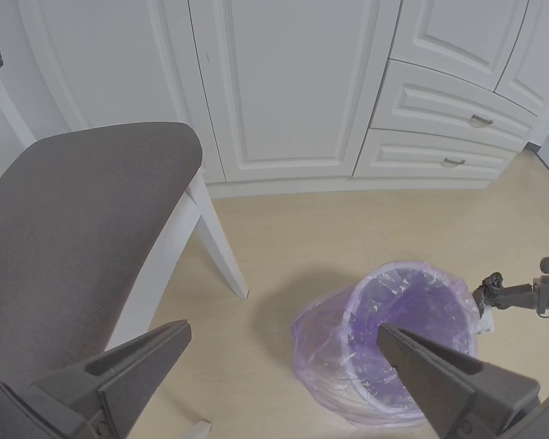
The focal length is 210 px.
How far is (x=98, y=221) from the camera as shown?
0.346ft

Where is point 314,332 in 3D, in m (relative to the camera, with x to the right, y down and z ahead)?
(0.055, 0.159, 0.264)

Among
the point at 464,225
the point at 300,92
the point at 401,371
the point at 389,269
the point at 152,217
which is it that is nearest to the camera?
the point at 401,371

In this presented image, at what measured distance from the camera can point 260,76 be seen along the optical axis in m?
0.384

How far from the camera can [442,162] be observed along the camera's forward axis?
59.1 cm

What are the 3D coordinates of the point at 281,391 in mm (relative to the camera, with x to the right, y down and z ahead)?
(11, 378, 370)

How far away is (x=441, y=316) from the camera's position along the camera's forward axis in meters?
0.267

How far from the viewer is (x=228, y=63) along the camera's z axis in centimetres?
35.5

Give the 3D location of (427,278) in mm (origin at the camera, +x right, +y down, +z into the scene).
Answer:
(253, 97, 284)

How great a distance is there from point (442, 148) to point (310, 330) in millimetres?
694

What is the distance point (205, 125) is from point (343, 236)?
0.490m

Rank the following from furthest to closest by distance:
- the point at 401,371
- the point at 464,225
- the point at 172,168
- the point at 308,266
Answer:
the point at 464,225
the point at 308,266
the point at 172,168
the point at 401,371

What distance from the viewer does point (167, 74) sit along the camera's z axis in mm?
354

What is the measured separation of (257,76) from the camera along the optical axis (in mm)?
384

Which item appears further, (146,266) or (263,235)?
(263,235)

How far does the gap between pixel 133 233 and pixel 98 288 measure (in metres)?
0.038

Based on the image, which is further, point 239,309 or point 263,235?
point 263,235

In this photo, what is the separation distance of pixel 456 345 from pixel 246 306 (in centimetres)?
45.1

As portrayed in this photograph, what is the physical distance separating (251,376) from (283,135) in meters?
0.585

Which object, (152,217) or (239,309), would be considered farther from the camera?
(239,309)

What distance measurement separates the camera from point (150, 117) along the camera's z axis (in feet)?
1.411

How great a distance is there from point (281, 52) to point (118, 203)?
1.345ft

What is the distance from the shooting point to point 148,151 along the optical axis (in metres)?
0.147
